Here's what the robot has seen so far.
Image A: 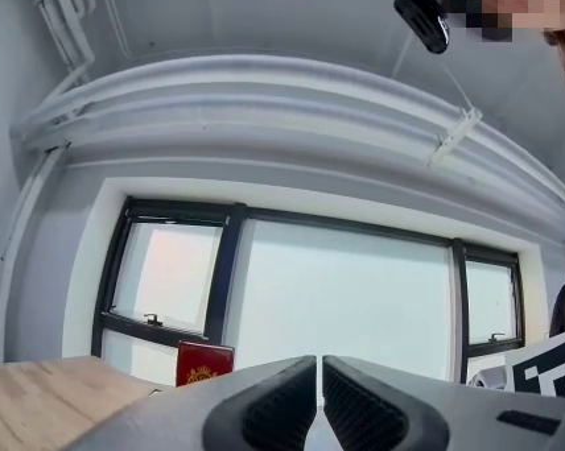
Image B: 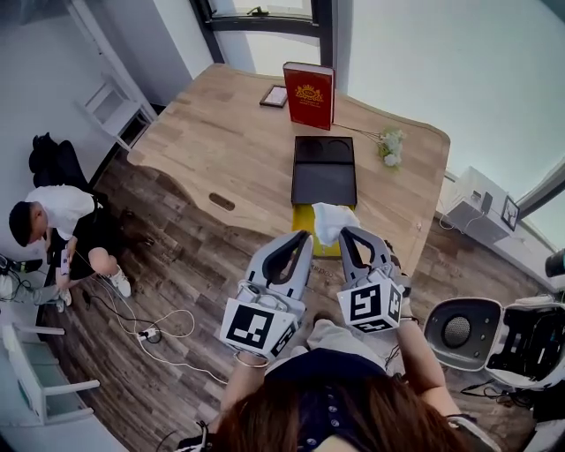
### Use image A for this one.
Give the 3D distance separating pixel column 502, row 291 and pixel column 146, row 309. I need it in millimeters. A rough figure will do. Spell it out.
two thousand eight hundred fifty-two millimetres

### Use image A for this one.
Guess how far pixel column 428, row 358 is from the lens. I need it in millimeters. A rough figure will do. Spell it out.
nine hundred twenty-one millimetres

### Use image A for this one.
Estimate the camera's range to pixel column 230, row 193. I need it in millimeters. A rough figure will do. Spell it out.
one thousand two hundred thirty-nine millimetres

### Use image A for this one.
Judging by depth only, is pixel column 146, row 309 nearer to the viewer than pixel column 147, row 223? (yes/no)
yes

